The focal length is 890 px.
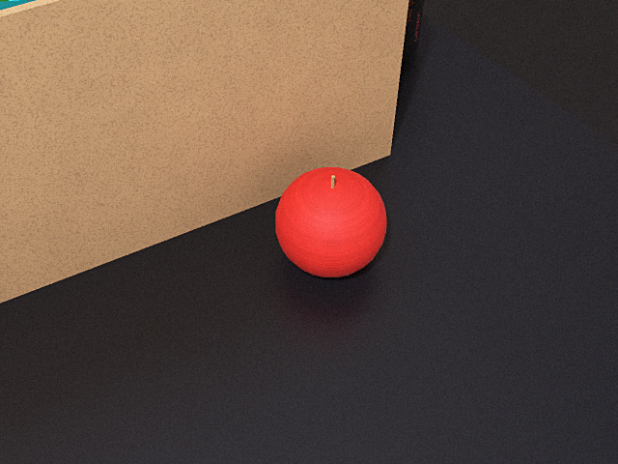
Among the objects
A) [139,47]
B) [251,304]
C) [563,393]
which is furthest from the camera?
[251,304]

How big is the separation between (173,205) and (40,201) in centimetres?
9.8

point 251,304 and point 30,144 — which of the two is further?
point 251,304

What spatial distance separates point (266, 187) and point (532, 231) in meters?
0.201

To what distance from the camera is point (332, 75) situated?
61.6 cm

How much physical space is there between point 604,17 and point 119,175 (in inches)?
62.70

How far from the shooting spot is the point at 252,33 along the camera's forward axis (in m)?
0.554

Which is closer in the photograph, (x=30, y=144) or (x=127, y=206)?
(x=30, y=144)

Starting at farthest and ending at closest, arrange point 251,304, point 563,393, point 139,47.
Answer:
point 251,304 → point 563,393 → point 139,47

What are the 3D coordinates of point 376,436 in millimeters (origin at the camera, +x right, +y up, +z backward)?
(42, -127, -555)

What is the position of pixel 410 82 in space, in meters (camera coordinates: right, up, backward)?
(0.088, 0.129, -0.770)

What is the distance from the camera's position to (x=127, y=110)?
0.550 metres

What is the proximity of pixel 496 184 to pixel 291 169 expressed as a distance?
0.162 metres

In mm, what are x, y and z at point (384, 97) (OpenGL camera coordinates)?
(56, 100, -660)

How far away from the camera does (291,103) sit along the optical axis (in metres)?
0.616

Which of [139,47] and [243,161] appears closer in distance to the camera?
[139,47]

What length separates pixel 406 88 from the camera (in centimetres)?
76.5

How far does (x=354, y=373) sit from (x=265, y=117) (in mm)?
184

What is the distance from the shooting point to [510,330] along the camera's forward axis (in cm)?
60.7

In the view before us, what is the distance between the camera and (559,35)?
187.7cm

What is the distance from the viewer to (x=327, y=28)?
0.583m

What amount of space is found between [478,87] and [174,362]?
0.363 meters

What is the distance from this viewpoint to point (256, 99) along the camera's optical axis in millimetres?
596
